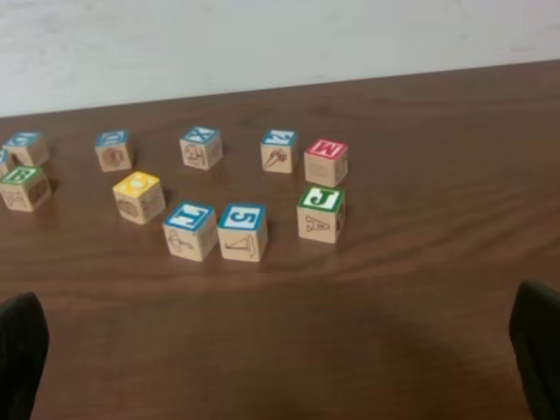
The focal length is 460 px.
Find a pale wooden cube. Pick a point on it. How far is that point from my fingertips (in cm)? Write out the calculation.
Where the fingertips would meet: pixel (267, 331), depth ≈ 9.5 cm
Pale wooden cube: pixel (139, 195), depth ≈ 37.6 cm
Ahead = object depth − fingertip depth = 37.6 − 9.5 = 28.1 cm
Right of the fingertips ≈ -10.5 cm
Down from the fingertips ≈ -0.8 cm
Straight-line distance = √(ahead² + right² + down²) = √(28.1² + (-10.5)² + (-0.8)²) = 30.0 cm
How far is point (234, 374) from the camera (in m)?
0.267
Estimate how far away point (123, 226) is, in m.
0.392
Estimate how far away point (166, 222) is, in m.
0.342
